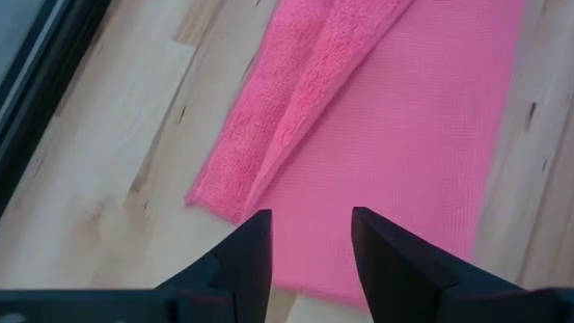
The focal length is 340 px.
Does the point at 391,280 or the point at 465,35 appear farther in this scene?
the point at 465,35

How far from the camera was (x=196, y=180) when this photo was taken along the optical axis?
21.8 cm

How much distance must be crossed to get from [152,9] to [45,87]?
10.0 cm

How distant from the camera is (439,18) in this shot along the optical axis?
207 mm

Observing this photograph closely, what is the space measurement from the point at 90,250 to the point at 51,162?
0.078 m

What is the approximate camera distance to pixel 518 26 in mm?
196

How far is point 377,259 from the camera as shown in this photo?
8.4cm

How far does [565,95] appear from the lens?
18.2 cm

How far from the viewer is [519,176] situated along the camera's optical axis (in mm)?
178

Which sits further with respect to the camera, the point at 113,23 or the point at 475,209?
the point at 113,23

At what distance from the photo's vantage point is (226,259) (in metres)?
0.069

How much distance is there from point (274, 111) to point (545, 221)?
0.158 meters

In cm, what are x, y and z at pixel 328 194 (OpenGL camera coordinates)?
(2.4, -1.9, -19.7)

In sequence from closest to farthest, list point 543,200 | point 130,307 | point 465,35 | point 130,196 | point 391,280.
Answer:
point 130,307
point 391,280
point 543,200
point 465,35
point 130,196

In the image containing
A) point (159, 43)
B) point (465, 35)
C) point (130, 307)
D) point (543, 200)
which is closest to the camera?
point (130, 307)

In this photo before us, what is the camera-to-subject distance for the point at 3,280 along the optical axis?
0.232m

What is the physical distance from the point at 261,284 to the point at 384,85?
0.525 ft

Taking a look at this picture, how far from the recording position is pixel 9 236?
0.239 metres

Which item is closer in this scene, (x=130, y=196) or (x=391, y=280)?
(x=391, y=280)

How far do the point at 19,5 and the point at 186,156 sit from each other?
1937 mm

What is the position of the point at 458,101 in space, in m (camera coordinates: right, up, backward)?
(0.097, 0.034, -0.193)

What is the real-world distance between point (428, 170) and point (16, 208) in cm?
28.8

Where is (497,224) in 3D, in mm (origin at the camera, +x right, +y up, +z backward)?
(109, -33, -175)
